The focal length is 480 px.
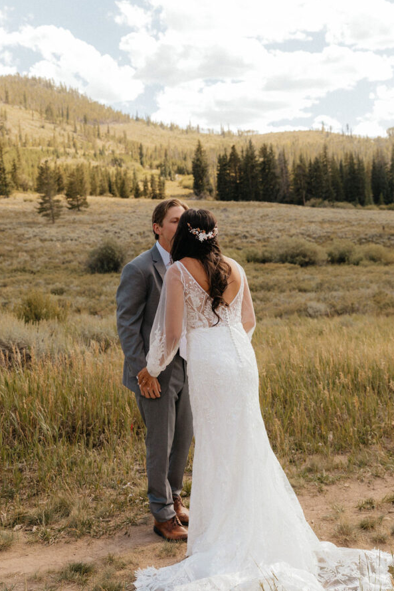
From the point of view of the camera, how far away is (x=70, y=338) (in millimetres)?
7480

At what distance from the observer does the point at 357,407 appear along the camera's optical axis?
5.17 metres

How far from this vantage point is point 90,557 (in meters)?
3.22

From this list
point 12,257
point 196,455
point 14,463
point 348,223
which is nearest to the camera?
point 196,455

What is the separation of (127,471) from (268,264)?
22.6 metres

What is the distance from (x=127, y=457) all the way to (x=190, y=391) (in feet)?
6.35

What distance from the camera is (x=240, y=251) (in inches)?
1159

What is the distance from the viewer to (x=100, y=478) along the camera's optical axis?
13.7 ft

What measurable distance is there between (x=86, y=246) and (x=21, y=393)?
29.0 metres

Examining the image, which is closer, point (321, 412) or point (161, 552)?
point (161, 552)

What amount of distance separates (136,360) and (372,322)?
34.7ft

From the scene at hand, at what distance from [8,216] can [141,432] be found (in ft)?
164

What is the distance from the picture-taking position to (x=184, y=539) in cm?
337

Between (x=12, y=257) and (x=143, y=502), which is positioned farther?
(x=12, y=257)

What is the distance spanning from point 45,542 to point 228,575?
159cm

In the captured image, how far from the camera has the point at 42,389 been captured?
509cm

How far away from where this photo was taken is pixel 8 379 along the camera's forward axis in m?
5.21

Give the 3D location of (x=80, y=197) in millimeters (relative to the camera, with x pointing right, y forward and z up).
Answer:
(-14542, 59523, 12152)

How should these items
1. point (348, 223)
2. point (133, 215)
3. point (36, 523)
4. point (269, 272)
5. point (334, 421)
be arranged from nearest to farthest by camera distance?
point (36, 523), point (334, 421), point (269, 272), point (348, 223), point (133, 215)

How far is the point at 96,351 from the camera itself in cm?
625

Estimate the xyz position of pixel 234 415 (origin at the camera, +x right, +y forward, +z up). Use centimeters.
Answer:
(21, 280, -69)

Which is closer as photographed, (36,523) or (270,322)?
(36,523)

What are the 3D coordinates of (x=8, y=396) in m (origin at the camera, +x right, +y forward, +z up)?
(-1.96, 5.01, -1.05)
